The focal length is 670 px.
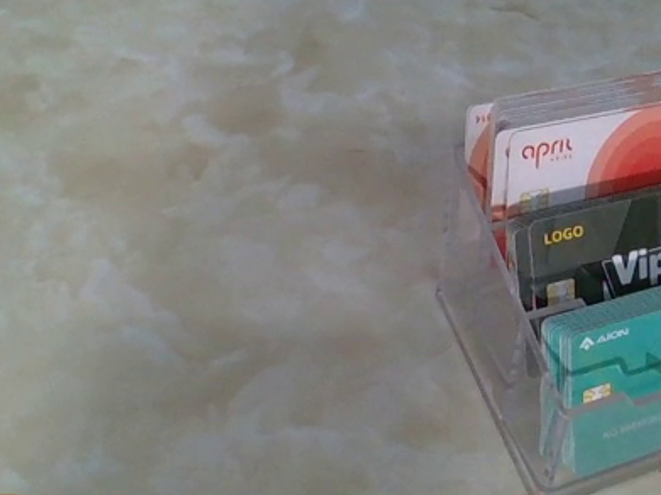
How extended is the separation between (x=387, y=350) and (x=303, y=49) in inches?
7.21

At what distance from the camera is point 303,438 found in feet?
0.773

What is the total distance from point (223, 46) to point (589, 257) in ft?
0.743

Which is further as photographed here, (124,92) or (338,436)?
(124,92)

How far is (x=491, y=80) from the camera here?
1.171ft

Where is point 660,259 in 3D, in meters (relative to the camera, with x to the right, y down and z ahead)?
(0.120, 0.004, 0.235)

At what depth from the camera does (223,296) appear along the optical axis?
0.270 metres

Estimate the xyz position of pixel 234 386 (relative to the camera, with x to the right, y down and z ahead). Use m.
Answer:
(-0.036, 0.052, 0.247)

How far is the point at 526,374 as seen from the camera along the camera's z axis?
22.2 cm

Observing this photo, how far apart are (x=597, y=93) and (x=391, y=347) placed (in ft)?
0.393

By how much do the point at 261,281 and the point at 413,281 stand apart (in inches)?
2.49

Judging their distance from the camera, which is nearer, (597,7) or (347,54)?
(347,54)

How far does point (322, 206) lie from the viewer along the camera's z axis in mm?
299

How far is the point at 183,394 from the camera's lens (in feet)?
0.799

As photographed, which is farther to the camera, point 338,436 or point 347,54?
point 347,54

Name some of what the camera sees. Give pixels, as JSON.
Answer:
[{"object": "clear plastic rack", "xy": [494, 389]}]

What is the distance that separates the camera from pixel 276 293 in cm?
27.2

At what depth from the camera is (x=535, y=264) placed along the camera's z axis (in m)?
0.223
